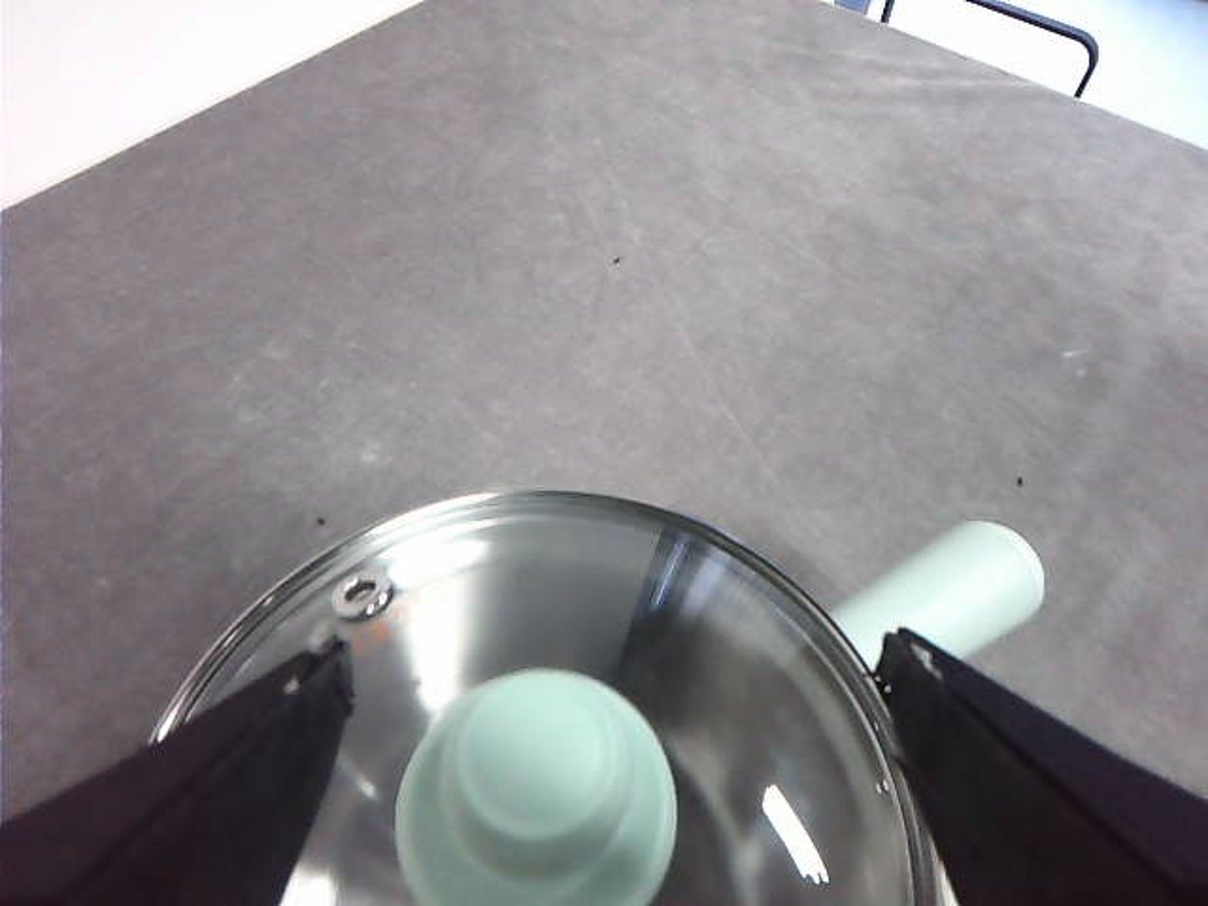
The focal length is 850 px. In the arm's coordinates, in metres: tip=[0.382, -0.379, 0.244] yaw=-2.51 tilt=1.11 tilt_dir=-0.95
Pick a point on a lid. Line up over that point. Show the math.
Lid: pixel (467, 593)
Going straight down, the gripper lands at: (622, 743)
Gap right in the picture: about -0.036 m
Gap up in the picture: about 0.050 m
Picture right, in the arm's axes = (cos(yaw), sin(yaw)) = (cos(-2.51), sin(-2.51)) = (-0.807, -0.590)
Picture up, in the arm's axes = (-sin(yaw), cos(yaw)) = (0.590, -0.807)
Move = gap right * picture right + gap up * picture up = -0.036 * (-0.807, -0.590) + 0.050 * (0.590, -0.807) = (0.059, -0.019) m
New position = tip + move = (0.382, -0.379) + (0.059, -0.019) = (0.441, -0.398) m
Length of the move = sqrt(0.059^2 + (-0.019)^2) = 0.062 m
Lined up to begin with (within 0.02 m)? 0.062 >= 0.02, so no
